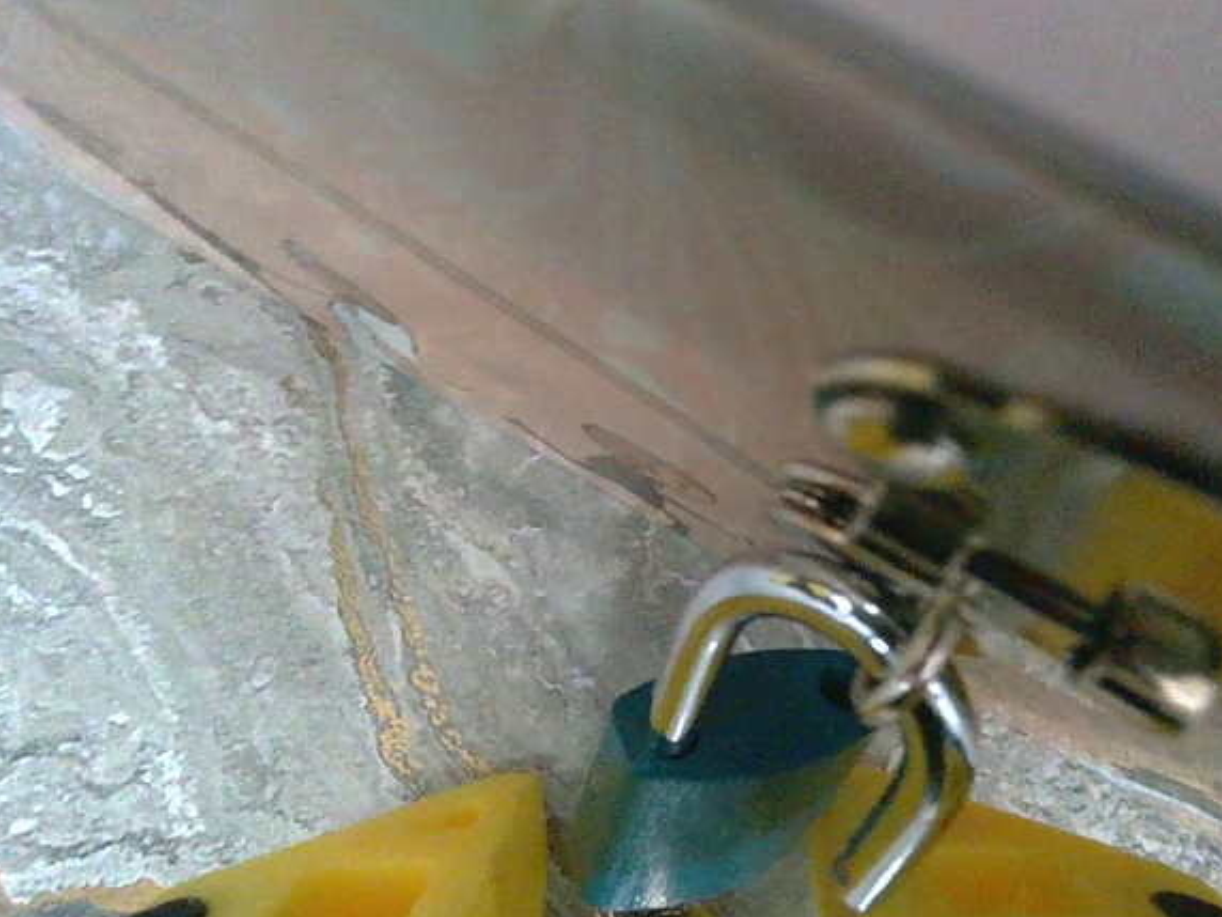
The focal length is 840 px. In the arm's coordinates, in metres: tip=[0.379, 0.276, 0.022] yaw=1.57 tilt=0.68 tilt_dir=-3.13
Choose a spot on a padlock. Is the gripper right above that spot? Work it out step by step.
Padlock: at (710, 802)
Spot straight below the gripper: (678, 810)
Error right in the picture: about 0.003 m
Error up in the picture: about 0.004 m
Picture right, in the arm's axes = (cos(yaw), sin(yaw)) = (cos(1.57), sin(1.57)) = (0.001, 1.000)
Picture up, in the arm's axes = (-sin(yaw), cos(yaw)) = (-1.000, 0.001)
Move = error right * picture right + error up * picture up = 0.003 * (0.001, 1.000) + 0.004 * (-1.000, 0.001) = (-0.004, 0.003) m
New position = tip + move = (0.379, 0.276) + (-0.004, 0.003) = (0.375, 0.279) m
Length of the move = sqrt((-0.004)^2 + 0.003^2) = 0.005 m
Lined up (within 0.02 m)? 0.005 < 0.02, so yes
